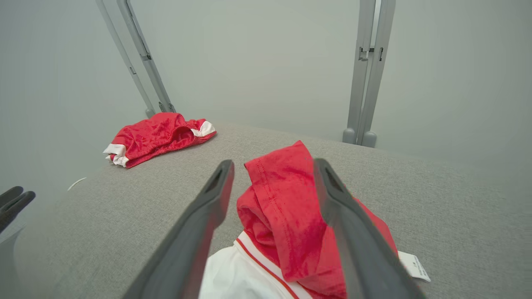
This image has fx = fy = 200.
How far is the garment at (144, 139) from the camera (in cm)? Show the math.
Actual span ≈ 26.1 cm
Opposite edges: (105, 153), (205, 119)
Apparent span = √((205 - 105)² + (153 - 119)²) = 106 px
Distance from the camera = focal length × actual span / apparent span = 200 × 26.1 / 106 = 49.2 cm
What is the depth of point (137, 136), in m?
0.517
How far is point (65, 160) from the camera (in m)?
0.832
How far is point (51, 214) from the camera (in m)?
0.395
